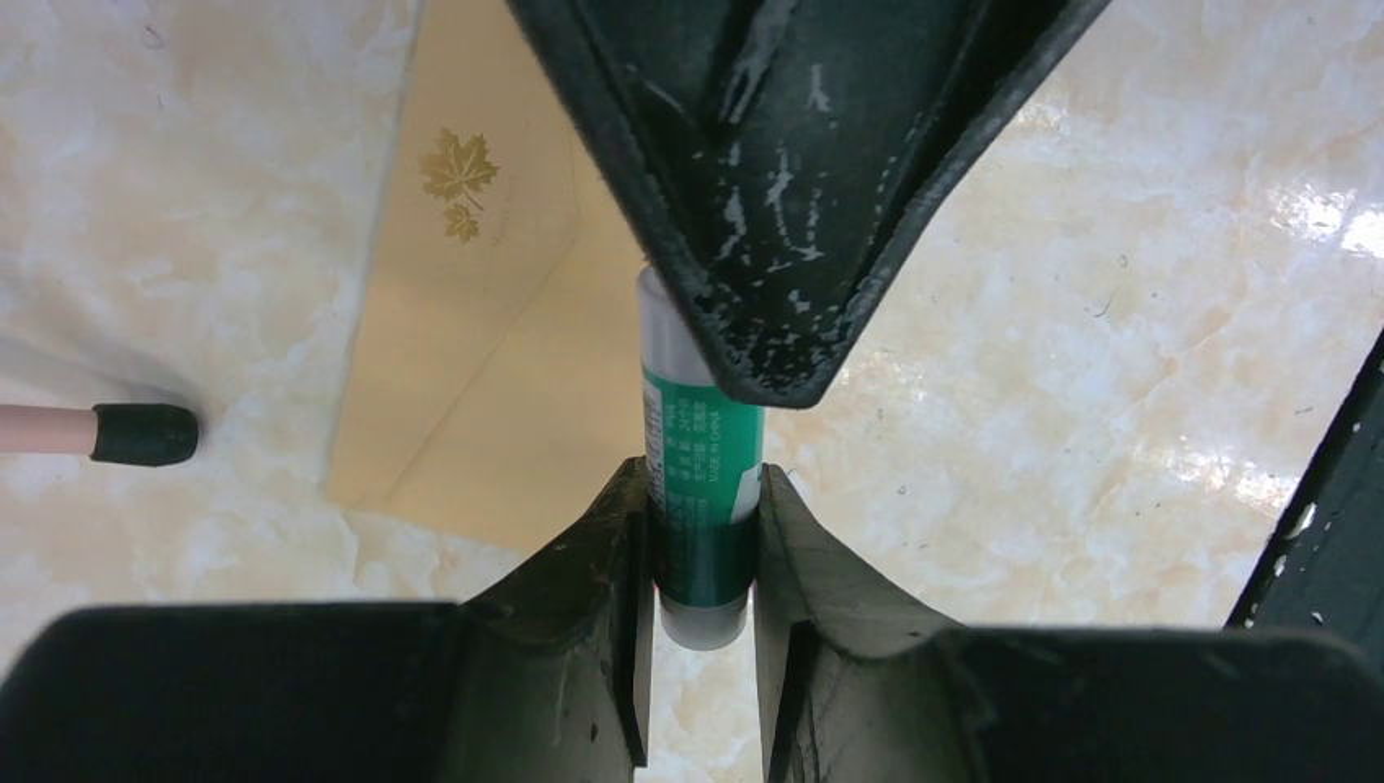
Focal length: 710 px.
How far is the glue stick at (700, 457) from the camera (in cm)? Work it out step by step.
Real size ~ 1.8 cm
Opposite edges: (646, 460), (760, 454)
Size in the image = sqrt((760 - 646)**2 + (460 - 454)**2) = 114 px
Depth = focal length * real size / size in the image = 710 * 1.8 / 114 = 11.2 cm
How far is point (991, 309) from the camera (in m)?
0.23
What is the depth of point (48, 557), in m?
0.24
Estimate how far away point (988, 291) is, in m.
0.23
